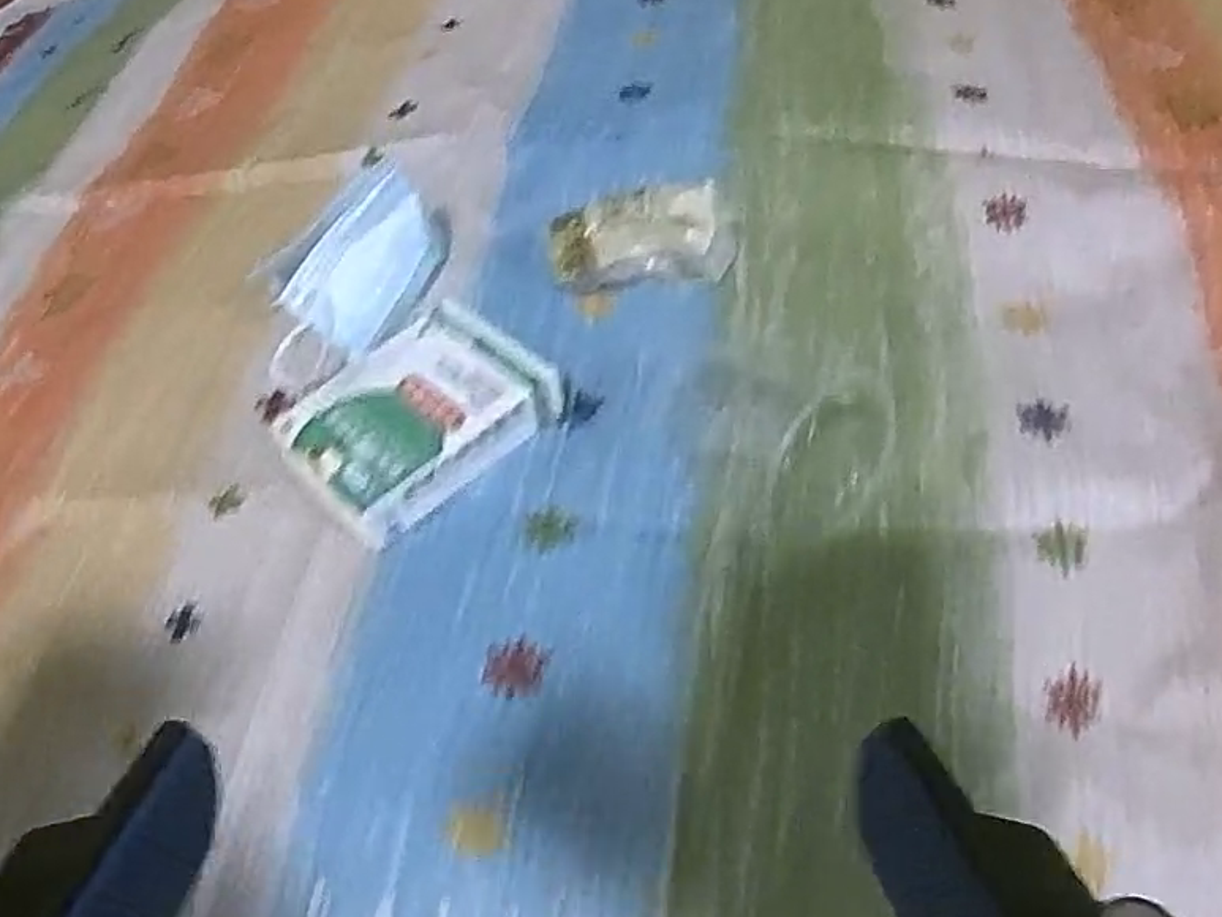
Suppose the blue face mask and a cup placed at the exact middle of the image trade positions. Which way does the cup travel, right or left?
Left
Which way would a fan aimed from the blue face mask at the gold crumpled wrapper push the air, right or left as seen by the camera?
Right
